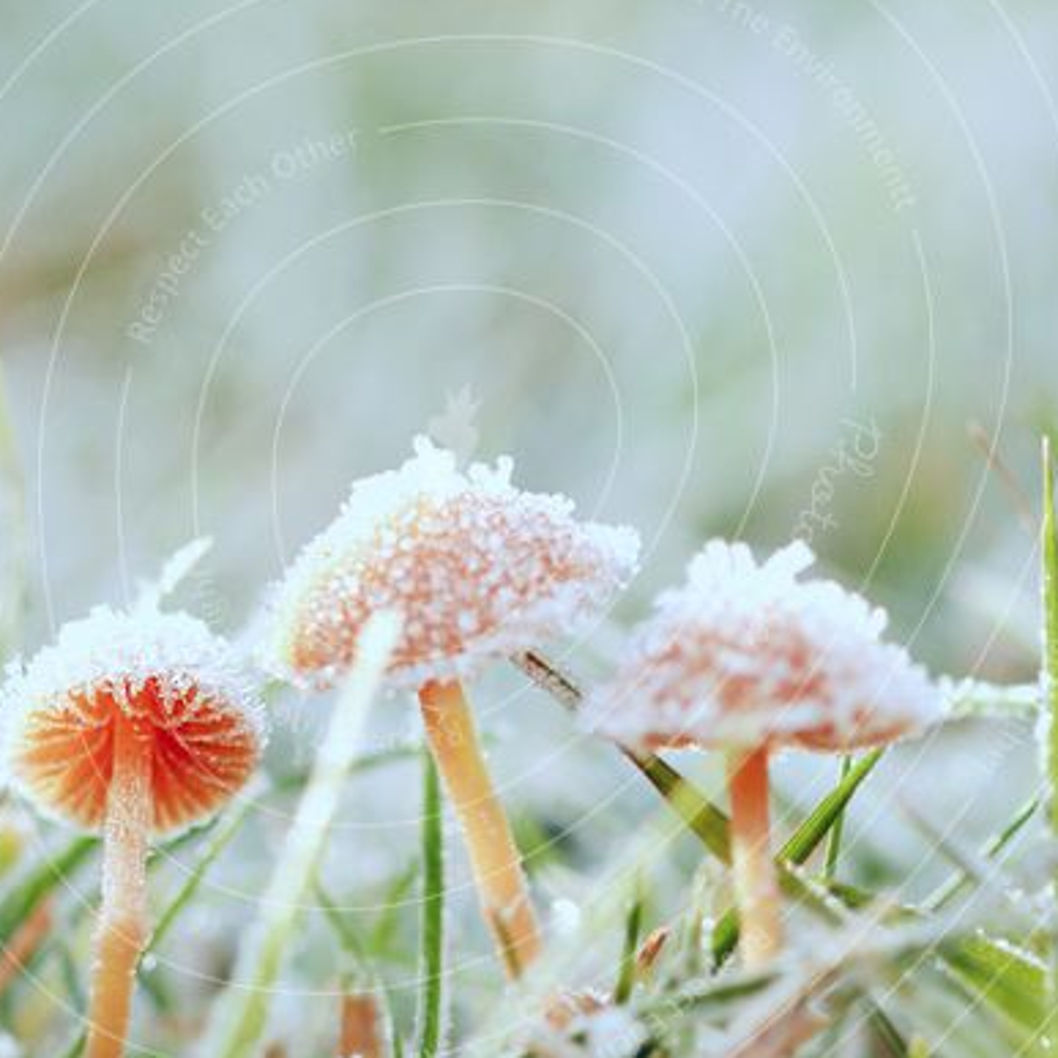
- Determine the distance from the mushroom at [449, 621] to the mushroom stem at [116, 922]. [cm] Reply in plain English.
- The distance of the mushroom at [449, 621] from the mushroom stem at [116, 922] is about 3.6 centimetres.
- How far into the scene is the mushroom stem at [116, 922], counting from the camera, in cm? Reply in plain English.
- The z-distance from the camera to the mushroom stem at [116, 922] is 20.4 centimetres.
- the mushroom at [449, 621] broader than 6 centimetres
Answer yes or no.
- No
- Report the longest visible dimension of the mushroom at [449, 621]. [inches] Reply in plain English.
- At full length, the mushroom at [449, 621] measures close to 1.4 inches.
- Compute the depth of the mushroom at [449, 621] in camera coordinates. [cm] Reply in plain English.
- From the viewpoint of this photo, the mushroom at [449, 621] is 18.7 centimetres away.
